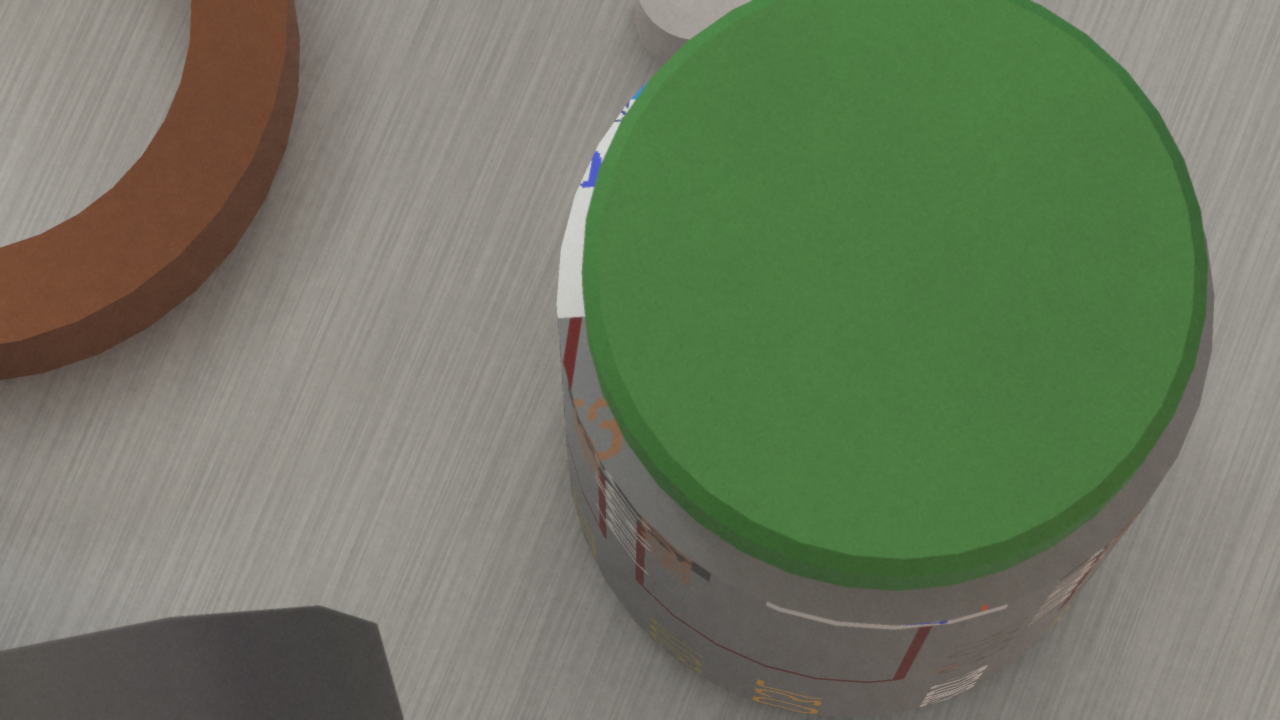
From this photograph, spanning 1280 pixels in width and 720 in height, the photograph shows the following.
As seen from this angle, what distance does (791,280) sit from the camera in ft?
1.624

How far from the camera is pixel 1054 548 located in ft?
1.656

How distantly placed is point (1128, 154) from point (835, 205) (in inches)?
1.50

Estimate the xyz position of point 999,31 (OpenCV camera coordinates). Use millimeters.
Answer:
(46, -42, 502)

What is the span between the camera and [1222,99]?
62.9 cm

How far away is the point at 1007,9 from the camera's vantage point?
503mm

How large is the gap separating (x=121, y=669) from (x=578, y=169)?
0.779 feet

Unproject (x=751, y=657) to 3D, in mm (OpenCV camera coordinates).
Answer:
(16, 43, 559)

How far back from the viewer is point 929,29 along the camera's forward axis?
50.2cm

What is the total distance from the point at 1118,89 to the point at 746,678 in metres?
0.124

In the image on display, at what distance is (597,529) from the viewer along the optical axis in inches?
22.52

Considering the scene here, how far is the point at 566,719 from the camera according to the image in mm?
607

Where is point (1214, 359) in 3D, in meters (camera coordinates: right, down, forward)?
(0.091, 0.000, 0.620)

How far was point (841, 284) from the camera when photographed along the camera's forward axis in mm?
495

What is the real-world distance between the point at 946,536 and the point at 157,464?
171 millimetres

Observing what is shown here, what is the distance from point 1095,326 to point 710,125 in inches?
2.18

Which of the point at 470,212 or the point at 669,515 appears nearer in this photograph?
the point at 669,515

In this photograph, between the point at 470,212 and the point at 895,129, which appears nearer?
the point at 895,129

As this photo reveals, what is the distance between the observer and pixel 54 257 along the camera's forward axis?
59.8 cm

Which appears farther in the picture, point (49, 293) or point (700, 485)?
point (49, 293)
